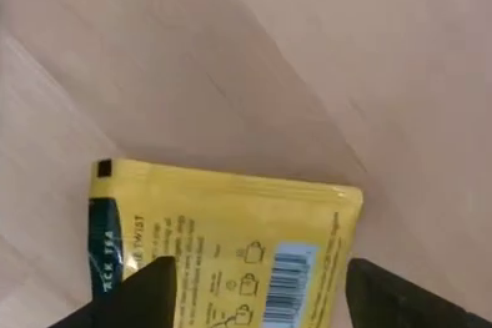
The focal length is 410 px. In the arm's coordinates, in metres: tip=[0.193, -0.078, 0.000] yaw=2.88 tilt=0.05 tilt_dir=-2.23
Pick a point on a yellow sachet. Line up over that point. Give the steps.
Yellow sachet: pixel (255, 233)
Going straight down, the gripper lands at: (258, 267)
Gap right in the image ≈ -0.001 m
Gap up in the image ≈ 0.010 m
Image right, in the arm's axes = (cos(yaw), sin(yaw)) = (cos(2.88), sin(2.88)) = (-0.966, 0.259)
Image up, in the arm's axes = (-sin(yaw), cos(yaw)) = (-0.259, -0.966)
Move = gap right × image right + gap up × image up = -0.001 × (-0.966, 0.259) + 0.010 × (-0.259, -0.966) = (-0.002, -0.010) m
Target = tip + move = (0.193, -0.078) + (-0.002, -0.010) = (0.191, -0.088) m
Length of the move = √((-0.002)² + (-0.010)²) = 0.010 m
Lined up to begin with (within 0.02 m)? 0.010 < 0.02, so yes
